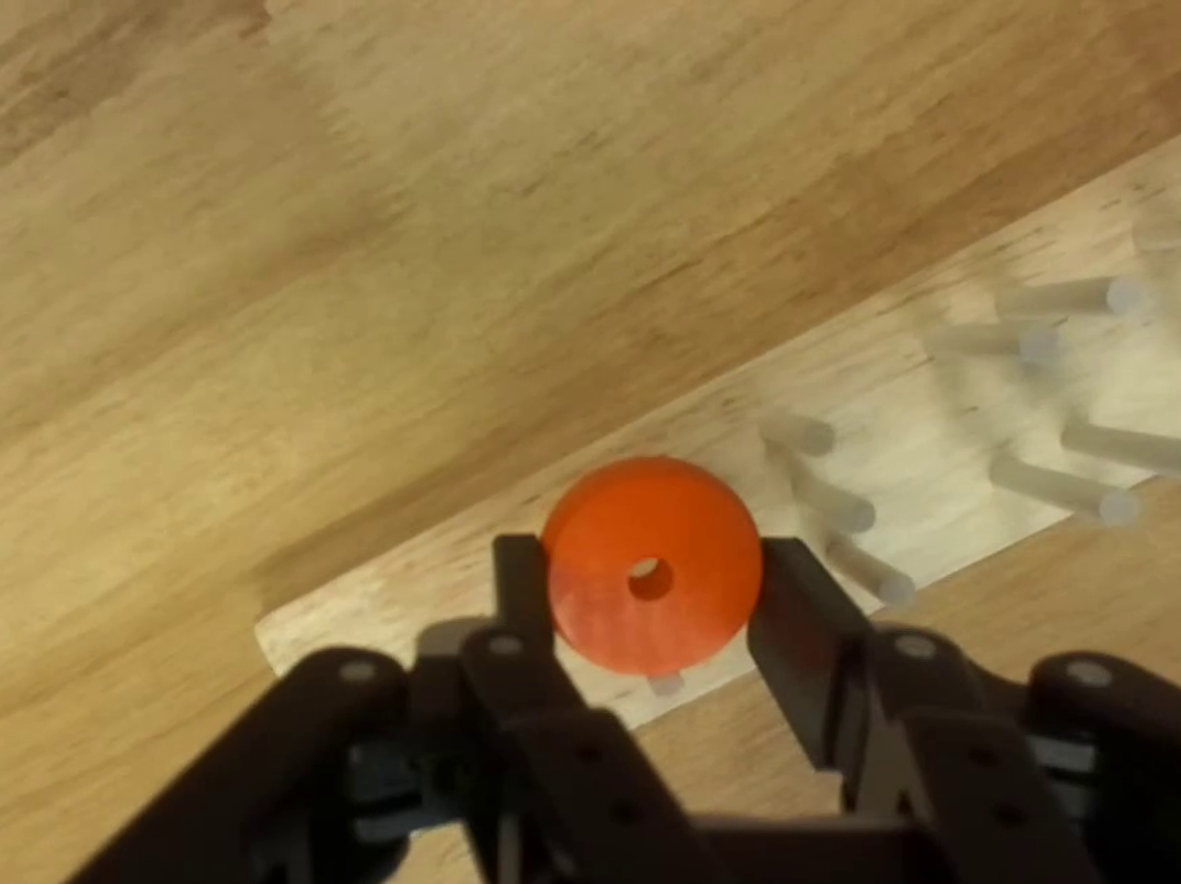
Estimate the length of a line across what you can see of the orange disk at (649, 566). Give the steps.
Physical span ≈ 3.7 cm
Edges: (581, 477), (716, 653)
Span in pixels = sqrt((716 - 581)^2 + (653 - 477)^2) = 222 px
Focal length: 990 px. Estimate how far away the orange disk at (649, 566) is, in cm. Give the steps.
Depth = focal length * physical span / span in pixels = 990 * 3.7 / 222 = 16.5 cm
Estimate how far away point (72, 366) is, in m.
0.20
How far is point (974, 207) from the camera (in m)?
0.19
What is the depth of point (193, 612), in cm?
20.7
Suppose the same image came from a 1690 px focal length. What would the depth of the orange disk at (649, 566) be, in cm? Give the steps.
Depth = focal length * physical span / span in pixels = 1690 * 3.7 / 222 = 28.2 cm
